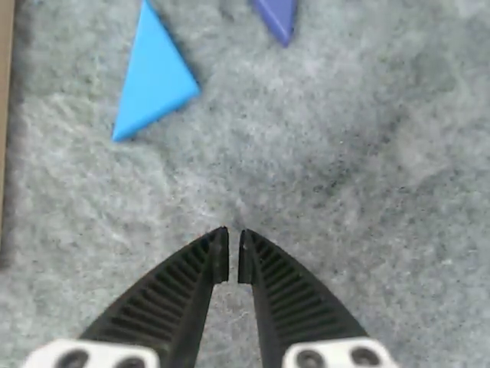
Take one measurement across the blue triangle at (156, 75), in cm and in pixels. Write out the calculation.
True size ≈ 2.4 cm
Edges: (127, 69), (198, 86)
Size in pixels = sqrt((198 - 127)^2 + (86 - 69)^2) = 73 px
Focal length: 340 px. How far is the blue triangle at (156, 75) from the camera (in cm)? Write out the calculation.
Distance from the camera = focal length * true size / size in pixels = 340 * 2.4 / 73 = 11.2 cm
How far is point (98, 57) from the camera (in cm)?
12.4
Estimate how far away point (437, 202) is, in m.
0.14
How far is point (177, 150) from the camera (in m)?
0.13
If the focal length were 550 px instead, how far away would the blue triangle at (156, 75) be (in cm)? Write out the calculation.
Distance from the camera = focal length * true size / size in pixels = 550 * 2.4 / 73 = 18.1 cm
